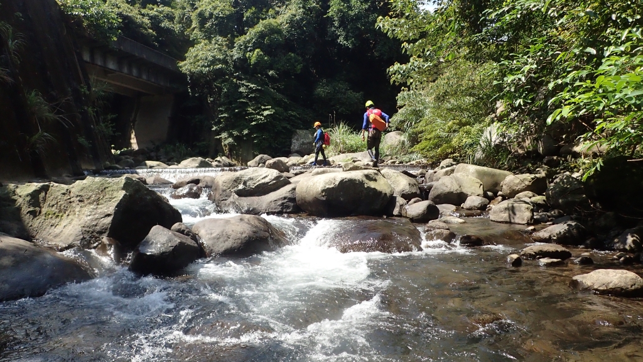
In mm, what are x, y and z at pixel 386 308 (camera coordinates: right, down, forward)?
(673, 1317, 4410)

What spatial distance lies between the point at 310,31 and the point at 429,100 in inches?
471

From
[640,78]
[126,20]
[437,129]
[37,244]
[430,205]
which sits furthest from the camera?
[126,20]

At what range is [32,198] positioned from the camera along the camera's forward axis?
21.0ft

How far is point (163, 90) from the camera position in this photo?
25.4m

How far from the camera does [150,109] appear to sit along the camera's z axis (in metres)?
26.3

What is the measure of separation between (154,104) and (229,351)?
25.5 meters

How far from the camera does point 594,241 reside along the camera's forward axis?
21.3 ft

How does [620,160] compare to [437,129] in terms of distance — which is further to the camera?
[437,129]

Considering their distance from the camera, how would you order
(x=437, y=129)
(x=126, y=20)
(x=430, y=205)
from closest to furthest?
(x=430, y=205) → (x=437, y=129) → (x=126, y=20)

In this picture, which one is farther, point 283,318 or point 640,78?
point 283,318

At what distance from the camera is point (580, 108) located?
573cm

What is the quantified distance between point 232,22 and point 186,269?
2163 centimetres

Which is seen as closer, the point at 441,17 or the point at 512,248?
the point at 512,248

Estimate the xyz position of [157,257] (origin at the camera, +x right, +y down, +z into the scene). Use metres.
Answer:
(-2.11, 0.98, 5.50)

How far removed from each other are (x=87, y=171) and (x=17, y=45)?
156 inches

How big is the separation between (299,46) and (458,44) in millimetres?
17007

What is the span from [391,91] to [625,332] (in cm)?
2444

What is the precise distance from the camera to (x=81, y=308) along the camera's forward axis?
4461 mm

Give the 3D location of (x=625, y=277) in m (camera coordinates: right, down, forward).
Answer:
(3.21, 1.02, 4.50)

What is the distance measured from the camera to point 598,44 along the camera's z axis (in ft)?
16.8

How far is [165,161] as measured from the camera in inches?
894

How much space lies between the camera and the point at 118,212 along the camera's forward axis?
241 inches
